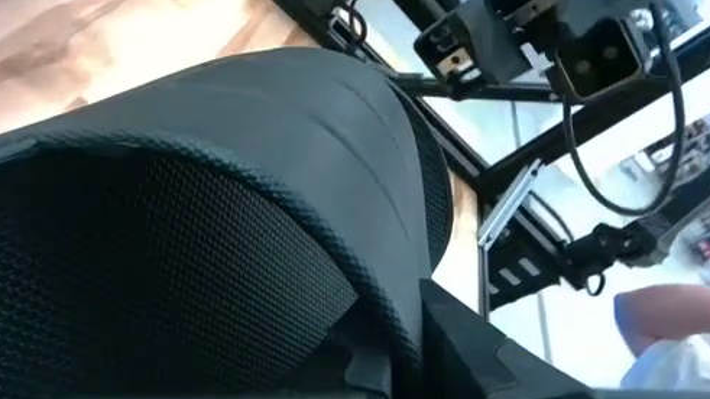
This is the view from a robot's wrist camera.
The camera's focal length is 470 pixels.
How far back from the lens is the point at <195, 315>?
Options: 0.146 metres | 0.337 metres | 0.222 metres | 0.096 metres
0.146 metres
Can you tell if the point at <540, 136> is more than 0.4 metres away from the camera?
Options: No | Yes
Yes
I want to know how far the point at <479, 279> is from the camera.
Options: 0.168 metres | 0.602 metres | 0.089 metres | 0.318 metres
0.602 metres
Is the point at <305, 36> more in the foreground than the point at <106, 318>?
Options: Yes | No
No
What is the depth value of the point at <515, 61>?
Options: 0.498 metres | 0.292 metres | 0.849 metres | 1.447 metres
0.292 metres
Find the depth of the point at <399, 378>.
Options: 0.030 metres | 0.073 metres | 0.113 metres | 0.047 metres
0.073 metres
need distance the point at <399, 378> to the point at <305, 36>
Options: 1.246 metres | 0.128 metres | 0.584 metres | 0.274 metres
0.584 metres
